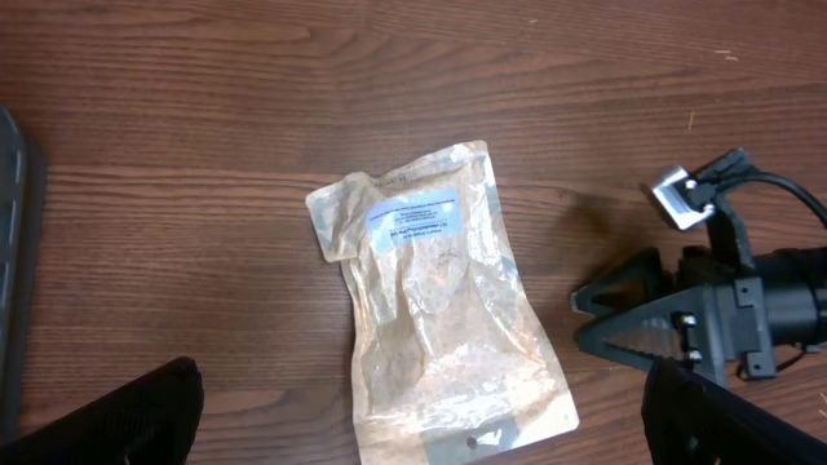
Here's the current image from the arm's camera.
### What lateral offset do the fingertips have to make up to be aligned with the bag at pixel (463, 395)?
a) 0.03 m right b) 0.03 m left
a

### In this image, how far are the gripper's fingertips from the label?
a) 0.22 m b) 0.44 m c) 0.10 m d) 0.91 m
a

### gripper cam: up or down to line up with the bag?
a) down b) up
a

